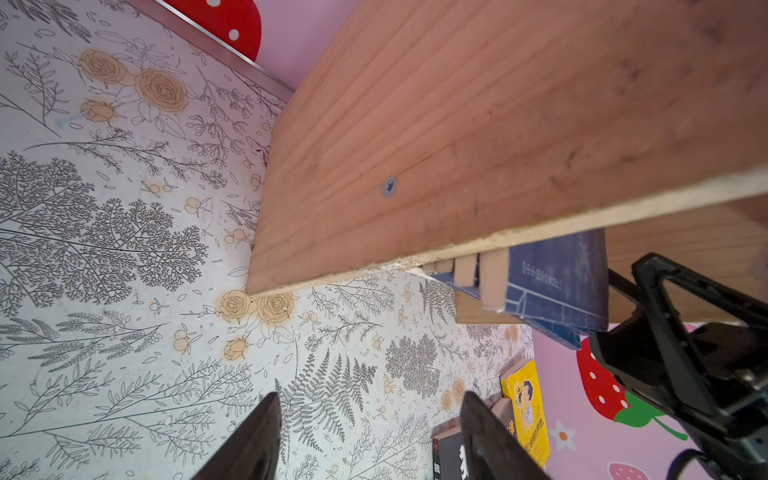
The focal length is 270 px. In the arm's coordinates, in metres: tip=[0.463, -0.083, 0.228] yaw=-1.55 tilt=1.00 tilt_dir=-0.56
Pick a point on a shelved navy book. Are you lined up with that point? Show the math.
Shelved navy book: pixel (558, 269)
Spot straight below the gripper: (224, 365)
Offset right in the image ≈ 0.083 m
Offset up in the image ≈ 0.050 m
Image right, in the arm's axes = (cos(yaw), sin(yaw)) = (cos(-1.55), sin(-1.55)) = (0.021, -1.000)
Image up, in the arm's axes = (-sin(yaw), cos(yaw)) = (1.000, 0.021)
Move = offset right × image right + offset up × image up = 0.083 × (0.021, -1.000) + 0.050 × (1.000, 0.021) = (0.052, -0.082) m
Goal = tip + move = (0.463, -0.083) + (0.052, -0.082) = (0.515, -0.165) m
Distance to move = √(0.052² + (-0.082)²) = 0.097 m
Lined up (within 0.02 m)? 0.097 ≥ 0.02, so no
